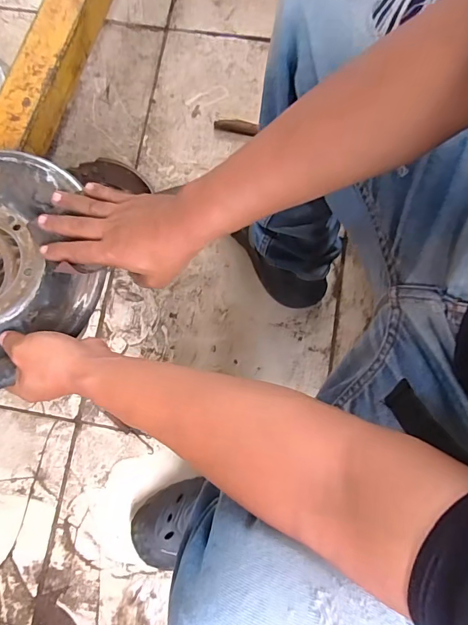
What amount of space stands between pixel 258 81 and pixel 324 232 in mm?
421

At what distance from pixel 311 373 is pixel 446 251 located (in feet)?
1.207

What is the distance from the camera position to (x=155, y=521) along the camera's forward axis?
23.34 inches

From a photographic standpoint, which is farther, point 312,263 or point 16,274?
point 312,263

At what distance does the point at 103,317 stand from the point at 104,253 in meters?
0.347

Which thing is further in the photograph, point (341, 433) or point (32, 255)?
point (32, 255)

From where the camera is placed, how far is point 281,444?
259 mm

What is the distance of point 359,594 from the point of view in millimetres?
232

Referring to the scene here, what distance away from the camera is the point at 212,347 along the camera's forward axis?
2.385ft

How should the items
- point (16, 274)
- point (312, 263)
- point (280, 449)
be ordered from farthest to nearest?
point (312, 263), point (16, 274), point (280, 449)

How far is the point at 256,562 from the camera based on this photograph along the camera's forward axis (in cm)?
23.4

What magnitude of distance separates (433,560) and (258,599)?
9.0 cm

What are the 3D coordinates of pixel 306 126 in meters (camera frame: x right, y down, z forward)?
(0.043, -0.123, 0.308)

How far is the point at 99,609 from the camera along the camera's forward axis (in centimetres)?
59.1

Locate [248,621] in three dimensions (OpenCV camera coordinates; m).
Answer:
(0.005, 0.164, 0.211)

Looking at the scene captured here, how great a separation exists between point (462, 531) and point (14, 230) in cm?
45.1

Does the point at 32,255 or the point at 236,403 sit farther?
the point at 32,255

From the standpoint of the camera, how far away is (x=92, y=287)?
402 mm

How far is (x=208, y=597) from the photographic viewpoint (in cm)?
22.8

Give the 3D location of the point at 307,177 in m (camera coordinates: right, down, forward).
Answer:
(0.049, -0.097, 0.337)

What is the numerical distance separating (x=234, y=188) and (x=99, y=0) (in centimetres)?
61.6

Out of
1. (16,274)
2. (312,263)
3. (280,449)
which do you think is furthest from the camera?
(312,263)

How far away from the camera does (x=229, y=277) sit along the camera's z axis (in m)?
0.760
